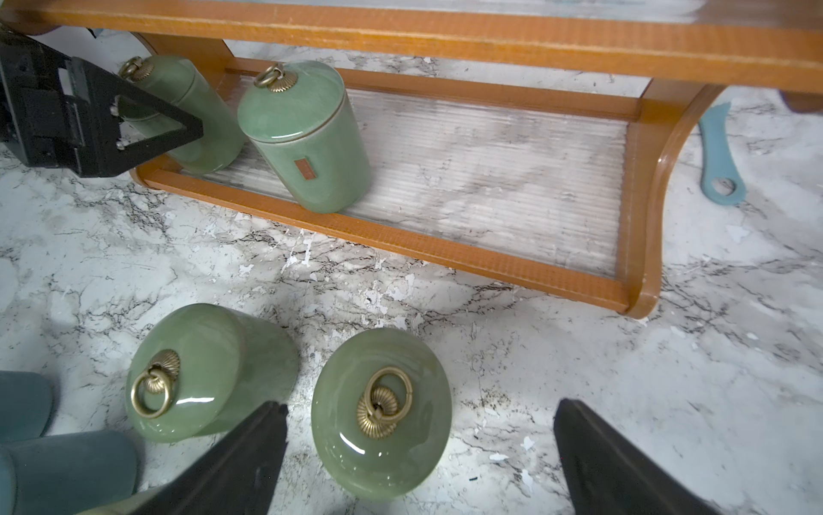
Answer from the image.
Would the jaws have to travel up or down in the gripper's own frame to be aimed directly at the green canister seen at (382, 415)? down
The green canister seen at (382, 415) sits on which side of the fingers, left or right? left
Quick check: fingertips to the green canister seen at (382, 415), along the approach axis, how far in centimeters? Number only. 2.5
